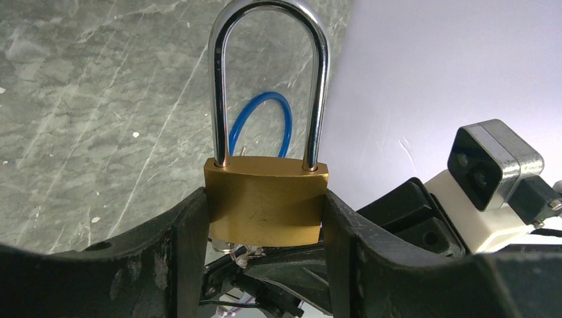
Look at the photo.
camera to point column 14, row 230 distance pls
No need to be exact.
9 inches from the camera.
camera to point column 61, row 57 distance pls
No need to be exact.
9 inches from the camera.
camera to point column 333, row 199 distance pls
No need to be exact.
5 inches from the camera.
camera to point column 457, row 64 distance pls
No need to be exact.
24 inches from the camera.
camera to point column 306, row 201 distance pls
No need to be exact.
5 inches from the camera.
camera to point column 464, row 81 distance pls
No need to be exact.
24 inches from the camera.
